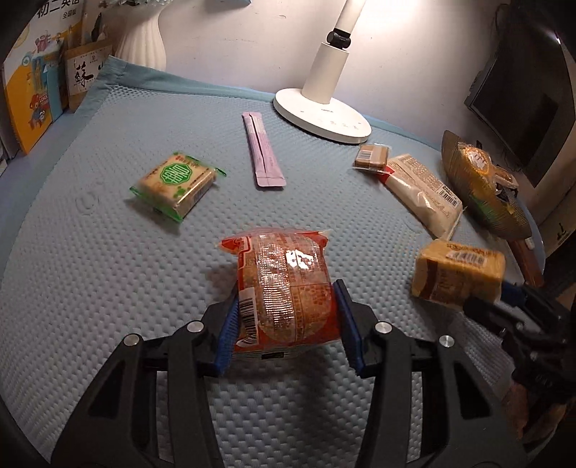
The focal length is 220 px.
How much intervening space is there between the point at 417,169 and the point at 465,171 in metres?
0.093

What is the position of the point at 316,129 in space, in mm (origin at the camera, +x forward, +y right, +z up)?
(256, 36, 128)

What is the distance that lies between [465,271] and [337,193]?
5.27 inches

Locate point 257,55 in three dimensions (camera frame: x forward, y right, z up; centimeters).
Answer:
(29.5, -5.2, 30.4)

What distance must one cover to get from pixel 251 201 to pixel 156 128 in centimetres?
15.1

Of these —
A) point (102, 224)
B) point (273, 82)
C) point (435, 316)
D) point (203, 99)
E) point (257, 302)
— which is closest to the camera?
point (257, 302)

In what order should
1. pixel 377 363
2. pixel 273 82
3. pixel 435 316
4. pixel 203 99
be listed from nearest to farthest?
1. pixel 377 363
2. pixel 435 316
3. pixel 203 99
4. pixel 273 82

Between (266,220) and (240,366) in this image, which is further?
(266,220)

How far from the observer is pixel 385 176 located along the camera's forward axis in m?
0.235

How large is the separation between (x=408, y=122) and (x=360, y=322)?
1.782 ft

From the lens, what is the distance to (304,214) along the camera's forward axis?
0.582ft

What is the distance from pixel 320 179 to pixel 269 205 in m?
0.066

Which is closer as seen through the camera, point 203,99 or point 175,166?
point 175,166

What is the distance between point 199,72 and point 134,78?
0.129 m

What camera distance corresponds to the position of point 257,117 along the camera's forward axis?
0.807ft

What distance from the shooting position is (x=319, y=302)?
0.095m

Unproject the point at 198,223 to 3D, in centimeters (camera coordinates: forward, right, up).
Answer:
(14.6, -6.2, 0.5)

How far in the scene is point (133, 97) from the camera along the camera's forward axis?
212 mm

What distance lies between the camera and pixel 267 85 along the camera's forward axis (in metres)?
0.346

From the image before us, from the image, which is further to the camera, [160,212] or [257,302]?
[160,212]

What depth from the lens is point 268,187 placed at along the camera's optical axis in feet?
0.606

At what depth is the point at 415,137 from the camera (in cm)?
40.2

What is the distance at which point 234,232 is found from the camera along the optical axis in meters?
0.150
